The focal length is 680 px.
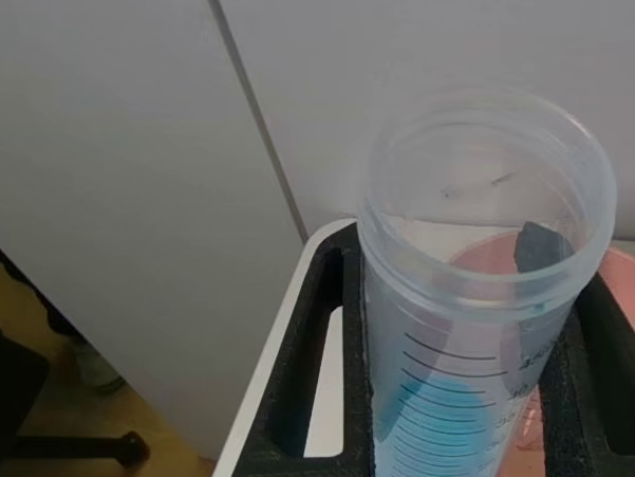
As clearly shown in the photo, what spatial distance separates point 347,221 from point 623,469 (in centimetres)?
42.4

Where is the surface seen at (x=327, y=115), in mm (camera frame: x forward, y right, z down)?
(419, 7, -74)

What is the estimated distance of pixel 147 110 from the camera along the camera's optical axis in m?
0.474

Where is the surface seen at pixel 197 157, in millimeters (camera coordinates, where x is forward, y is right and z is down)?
(496, -83, -57)

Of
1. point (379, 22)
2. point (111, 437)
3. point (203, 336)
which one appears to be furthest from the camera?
point (111, 437)

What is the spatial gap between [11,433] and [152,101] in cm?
66.0

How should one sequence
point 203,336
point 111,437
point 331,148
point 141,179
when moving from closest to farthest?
point 331,148
point 141,179
point 203,336
point 111,437

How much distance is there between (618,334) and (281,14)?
0.314m

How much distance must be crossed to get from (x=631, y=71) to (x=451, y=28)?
0.092m

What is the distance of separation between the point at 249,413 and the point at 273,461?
1.128 ft

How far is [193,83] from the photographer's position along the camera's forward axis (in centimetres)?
43.6

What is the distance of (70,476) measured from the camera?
1298 millimetres

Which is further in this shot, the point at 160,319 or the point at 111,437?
the point at 111,437

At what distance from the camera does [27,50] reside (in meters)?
0.469

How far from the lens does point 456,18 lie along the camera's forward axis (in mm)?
339

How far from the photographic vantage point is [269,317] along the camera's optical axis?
0.667 meters

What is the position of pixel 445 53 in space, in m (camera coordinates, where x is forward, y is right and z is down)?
(0.357, 0.068, -0.097)

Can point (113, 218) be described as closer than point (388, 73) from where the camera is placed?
No

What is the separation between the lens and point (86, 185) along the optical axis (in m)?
0.587

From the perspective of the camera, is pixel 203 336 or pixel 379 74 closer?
pixel 379 74

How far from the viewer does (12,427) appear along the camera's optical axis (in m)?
0.936

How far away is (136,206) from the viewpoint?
583 millimetres

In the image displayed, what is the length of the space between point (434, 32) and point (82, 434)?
1221mm
